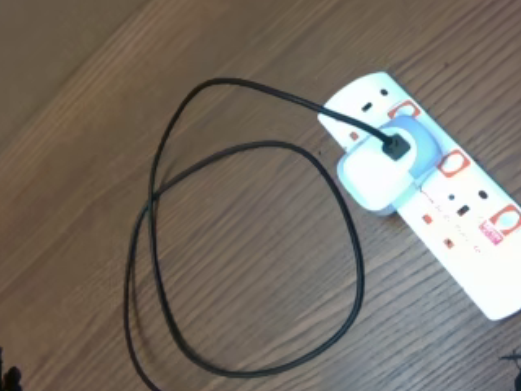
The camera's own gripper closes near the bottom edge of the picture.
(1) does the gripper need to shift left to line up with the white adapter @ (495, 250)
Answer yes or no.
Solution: No
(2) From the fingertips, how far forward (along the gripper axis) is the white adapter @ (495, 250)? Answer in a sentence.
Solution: Along the gripper's pointing direction, the white adapter @ (495, 250) lies ahead of the fingertips by 234 mm.
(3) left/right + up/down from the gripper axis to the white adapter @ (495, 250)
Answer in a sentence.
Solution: Aligning the claw with the white adapter @ (495, 250) in the tool frame takes 157 mm to the right and 116 mm down.
